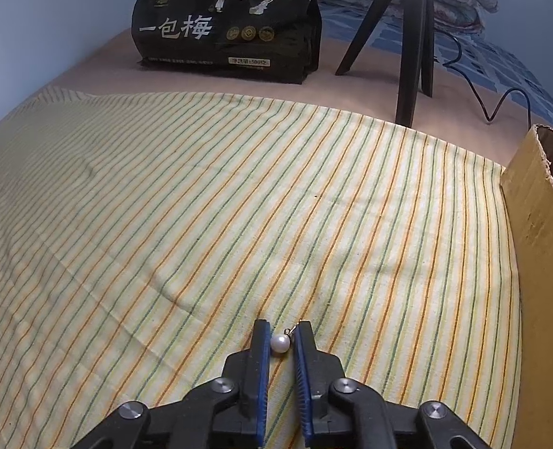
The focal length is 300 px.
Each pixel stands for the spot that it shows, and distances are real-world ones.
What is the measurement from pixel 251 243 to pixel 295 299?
0.04 m

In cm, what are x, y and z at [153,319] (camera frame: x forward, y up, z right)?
(12.3, -4.3, -5.7)

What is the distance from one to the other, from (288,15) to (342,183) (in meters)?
0.19

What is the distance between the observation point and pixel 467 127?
0.831 ft

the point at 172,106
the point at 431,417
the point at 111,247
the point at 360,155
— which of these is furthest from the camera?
the point at 172,106

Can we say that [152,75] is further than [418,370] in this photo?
Yes

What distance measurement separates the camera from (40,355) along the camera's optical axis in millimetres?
105

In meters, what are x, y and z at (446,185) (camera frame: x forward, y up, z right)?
(0.183, 0.030, 0.120)

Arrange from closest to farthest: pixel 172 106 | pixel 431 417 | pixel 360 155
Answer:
1. pixel 431 417
2. pixel 360 155
3. pixel 172 106

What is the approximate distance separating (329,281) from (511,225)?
5.61 inches

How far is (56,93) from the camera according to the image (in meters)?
0.31

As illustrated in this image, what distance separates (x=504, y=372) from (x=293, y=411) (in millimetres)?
109

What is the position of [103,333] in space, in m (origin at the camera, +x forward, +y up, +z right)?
(0.117, -0.051, -0.084)

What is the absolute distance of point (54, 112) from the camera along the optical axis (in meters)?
0.27

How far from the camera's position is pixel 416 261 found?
0.14 metres

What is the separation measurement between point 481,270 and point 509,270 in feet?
0.08

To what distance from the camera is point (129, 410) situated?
0.197ft

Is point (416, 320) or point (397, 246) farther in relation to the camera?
point (397, 246)

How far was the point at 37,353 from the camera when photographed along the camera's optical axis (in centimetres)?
10.6

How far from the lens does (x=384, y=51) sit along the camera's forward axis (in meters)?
0.39

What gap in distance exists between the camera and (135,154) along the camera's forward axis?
0.666 feet

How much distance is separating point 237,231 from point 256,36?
219 mm

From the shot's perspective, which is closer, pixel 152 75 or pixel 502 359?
pixel 502 359
